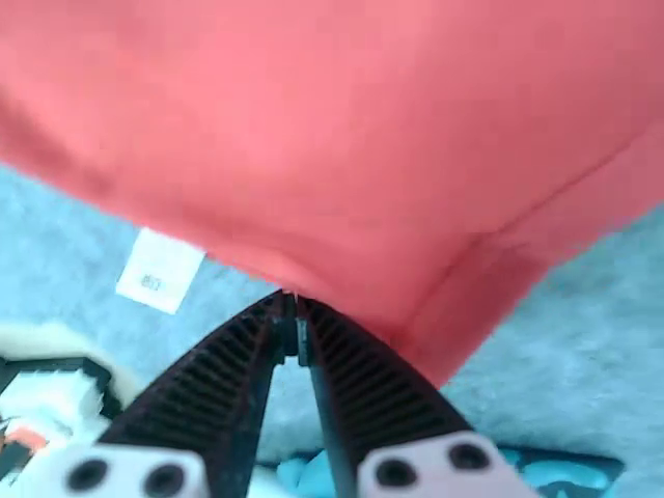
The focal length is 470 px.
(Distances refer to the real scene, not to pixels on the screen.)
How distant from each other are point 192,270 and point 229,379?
0.235 feet

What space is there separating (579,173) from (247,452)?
0.306ft

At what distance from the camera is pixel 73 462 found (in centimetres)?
7.4

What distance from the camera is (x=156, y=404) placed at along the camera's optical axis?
8.9 centimetres

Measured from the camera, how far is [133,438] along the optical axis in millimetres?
82

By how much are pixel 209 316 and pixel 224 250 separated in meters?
0.041

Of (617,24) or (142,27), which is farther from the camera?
(142,27)

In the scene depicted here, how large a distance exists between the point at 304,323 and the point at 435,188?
1.86 inches

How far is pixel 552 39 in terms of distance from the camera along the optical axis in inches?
3.61

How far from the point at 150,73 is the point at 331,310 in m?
0.075

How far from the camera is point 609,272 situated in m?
0.124

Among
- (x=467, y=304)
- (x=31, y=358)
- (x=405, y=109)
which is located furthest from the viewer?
(x=31, y=358)

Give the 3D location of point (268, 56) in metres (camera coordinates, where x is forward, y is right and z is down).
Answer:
(0.108, -0.013, -0.042)

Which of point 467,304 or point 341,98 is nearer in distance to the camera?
point 341,98

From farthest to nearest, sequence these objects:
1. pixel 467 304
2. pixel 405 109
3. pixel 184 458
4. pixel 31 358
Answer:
pixel 31 358, pixel 467 304, pixel 405 109, pixel 184 458

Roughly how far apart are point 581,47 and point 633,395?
11.8 cm

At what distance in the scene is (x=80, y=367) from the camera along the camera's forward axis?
0.220 m

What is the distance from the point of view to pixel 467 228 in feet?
0.408

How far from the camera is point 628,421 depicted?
0.162 metres

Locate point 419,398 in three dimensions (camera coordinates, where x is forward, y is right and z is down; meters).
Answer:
(0.092, 0.018, 0.031)

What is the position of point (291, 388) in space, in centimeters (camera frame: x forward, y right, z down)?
(19.7, -1.5, 6.1)

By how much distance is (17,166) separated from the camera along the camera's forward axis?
0.145 m
